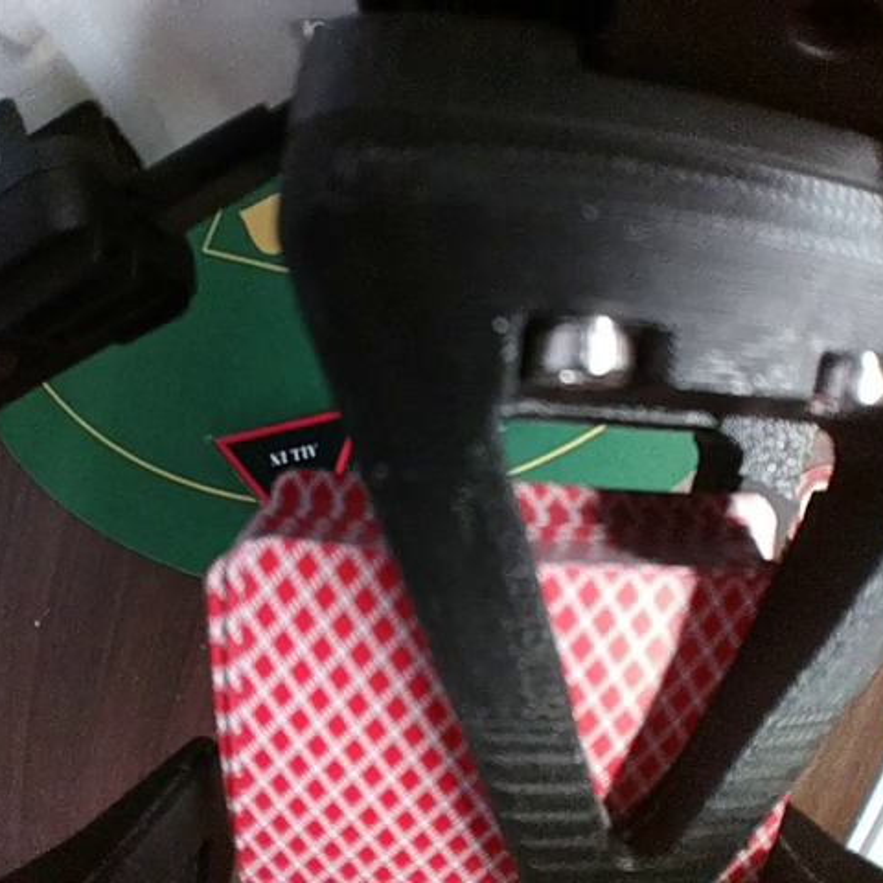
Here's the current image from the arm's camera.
In 3D, how far are the fingertips from the small red-rimmed black triangle in centimetres? Answer: 15.8
